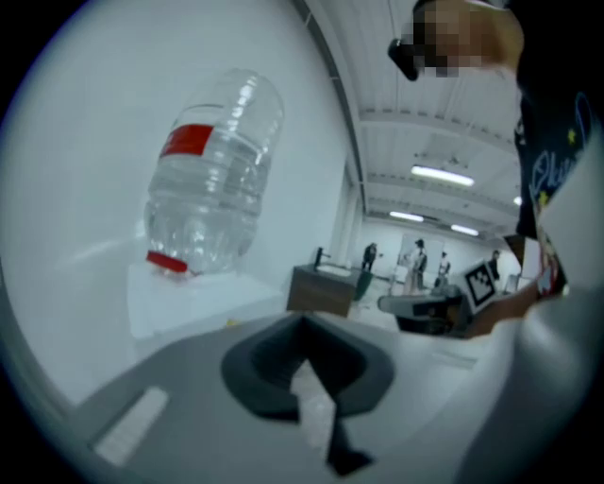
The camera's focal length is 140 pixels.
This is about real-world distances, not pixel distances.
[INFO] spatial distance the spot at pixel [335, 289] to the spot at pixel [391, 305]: 89.8cm
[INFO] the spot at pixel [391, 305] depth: 12.5cm
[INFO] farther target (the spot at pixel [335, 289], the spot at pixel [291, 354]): The spot at pixel [335, 289]
